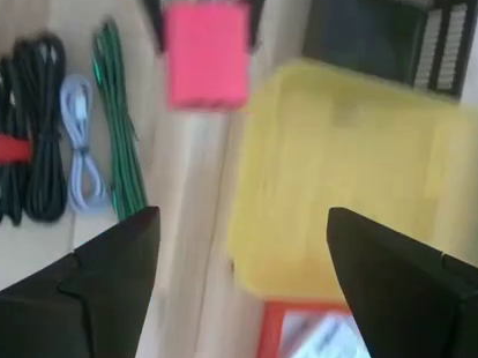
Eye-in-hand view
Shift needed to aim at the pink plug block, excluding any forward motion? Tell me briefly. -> Jog 1.2 cm to the left and 4.7 cm up.
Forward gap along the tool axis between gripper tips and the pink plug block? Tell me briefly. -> Around 6.0 cm to go.
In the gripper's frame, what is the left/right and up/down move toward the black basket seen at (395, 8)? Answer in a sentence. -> The gripper should go 17.7 cm to the right and 6.3 cm up.
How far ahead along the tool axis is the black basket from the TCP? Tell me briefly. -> 31.1 cm along the approach axis.
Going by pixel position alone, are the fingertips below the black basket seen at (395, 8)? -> Yes.
